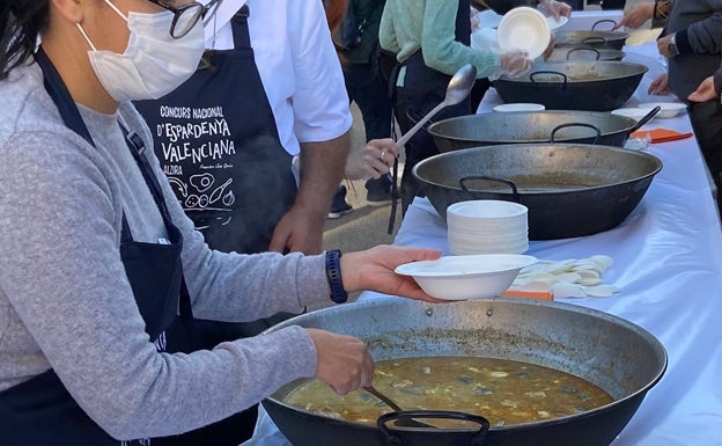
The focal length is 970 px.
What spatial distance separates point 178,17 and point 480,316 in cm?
66

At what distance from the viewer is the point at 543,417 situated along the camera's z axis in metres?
1.24

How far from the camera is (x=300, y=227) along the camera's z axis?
203 centimetres

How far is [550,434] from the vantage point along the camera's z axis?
1.04 metres

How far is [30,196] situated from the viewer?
0.91 meters

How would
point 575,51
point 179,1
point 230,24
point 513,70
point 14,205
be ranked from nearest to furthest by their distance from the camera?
point 14,205, point 179,1, point 230,24, point 513,70, point 575,51

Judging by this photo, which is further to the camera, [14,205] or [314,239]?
[314,239]

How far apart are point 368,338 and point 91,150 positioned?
2.00 ft

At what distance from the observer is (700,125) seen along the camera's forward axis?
12.8ft

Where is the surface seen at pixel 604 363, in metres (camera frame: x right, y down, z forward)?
(0.34, 0.19, 1.35)

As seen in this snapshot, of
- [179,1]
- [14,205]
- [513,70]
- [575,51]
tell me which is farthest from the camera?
[575,51]

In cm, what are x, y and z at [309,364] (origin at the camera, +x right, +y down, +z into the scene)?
(-6, 16, 110)

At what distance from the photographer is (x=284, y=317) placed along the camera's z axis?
80.1 inches

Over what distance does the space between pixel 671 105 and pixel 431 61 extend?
88 cm

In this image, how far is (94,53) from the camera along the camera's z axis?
105cm

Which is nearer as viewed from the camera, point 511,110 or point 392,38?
point 511,110

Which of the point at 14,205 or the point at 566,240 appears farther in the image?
the point at 566,240

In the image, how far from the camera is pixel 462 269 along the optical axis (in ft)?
4.21

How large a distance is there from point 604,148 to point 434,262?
1.04 meters

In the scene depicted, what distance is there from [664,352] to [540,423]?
264 mm

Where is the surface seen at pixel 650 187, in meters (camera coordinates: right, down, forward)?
(0.70, -0.09, 2.36)

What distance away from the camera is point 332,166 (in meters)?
2.13

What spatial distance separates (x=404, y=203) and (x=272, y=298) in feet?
6.02
